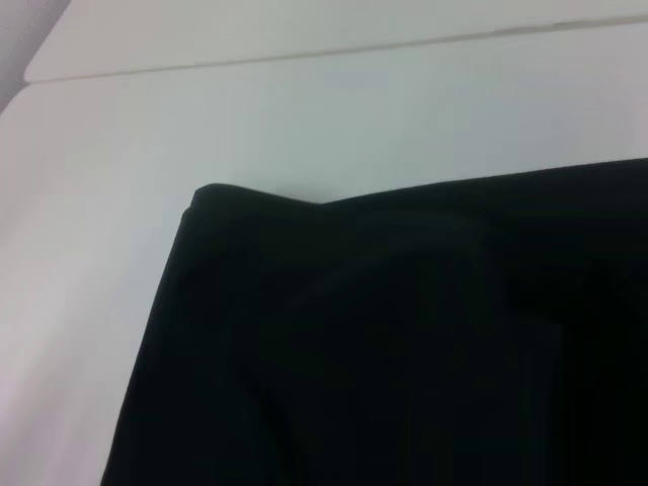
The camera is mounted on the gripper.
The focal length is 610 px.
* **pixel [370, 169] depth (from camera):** 33.9 centimetres
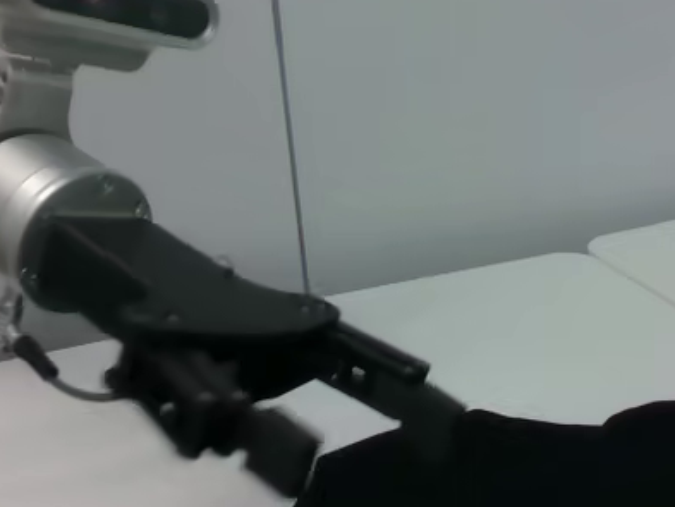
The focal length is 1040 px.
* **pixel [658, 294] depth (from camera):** 73.1 centimetres
